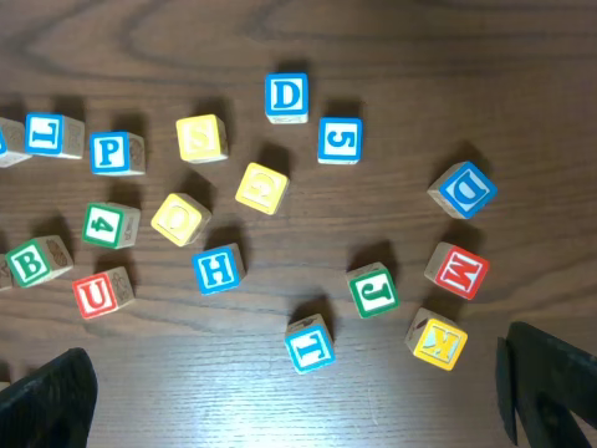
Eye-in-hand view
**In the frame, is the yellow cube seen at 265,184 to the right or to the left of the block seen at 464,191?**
Left.

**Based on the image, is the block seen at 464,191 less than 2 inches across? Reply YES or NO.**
YES.

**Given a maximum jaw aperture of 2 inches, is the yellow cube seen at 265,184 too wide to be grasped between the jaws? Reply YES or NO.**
NO.

